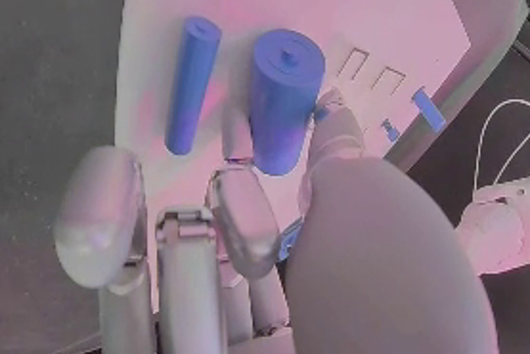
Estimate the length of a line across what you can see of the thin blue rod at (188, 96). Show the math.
Physical size ≈ 5.3 cm
Edges: (177, 154), (204, 19)
Apparent size = sqrt((204 - 177)^2 + (154 - 19)^2) = 138 px
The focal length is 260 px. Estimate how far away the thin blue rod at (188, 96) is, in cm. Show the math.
Distance = focal length * physical size / apparent size = 260 * 5.3 / 138 = 10.0 cm
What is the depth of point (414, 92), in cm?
28.6
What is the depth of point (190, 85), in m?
0.10
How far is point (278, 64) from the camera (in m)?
0.10
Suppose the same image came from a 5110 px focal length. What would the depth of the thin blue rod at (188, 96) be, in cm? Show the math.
Distance = focal length * physical size / apparent size = 5110 * 5.3 / 138 = 196.3 cm
